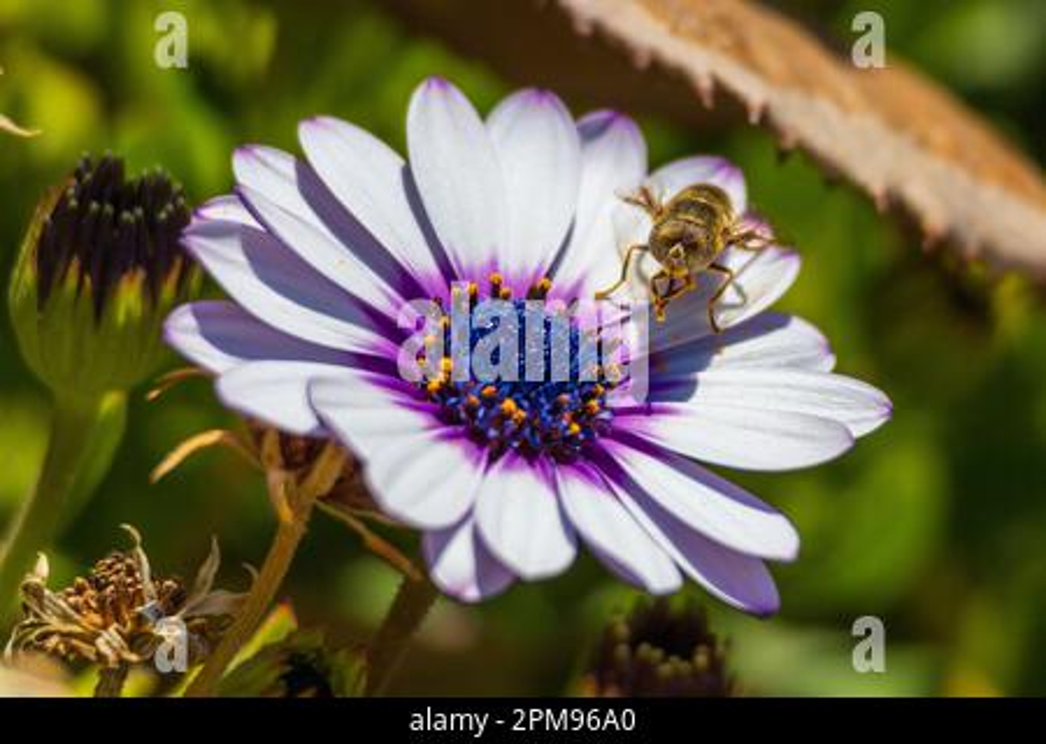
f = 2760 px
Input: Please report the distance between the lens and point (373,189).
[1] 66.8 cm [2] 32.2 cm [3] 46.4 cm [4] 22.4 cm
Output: 4
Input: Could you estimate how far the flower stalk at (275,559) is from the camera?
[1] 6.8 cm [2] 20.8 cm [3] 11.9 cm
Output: 2
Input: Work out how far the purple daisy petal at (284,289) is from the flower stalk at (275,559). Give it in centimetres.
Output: 2.1 cm
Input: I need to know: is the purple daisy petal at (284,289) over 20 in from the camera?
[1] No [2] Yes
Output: 1
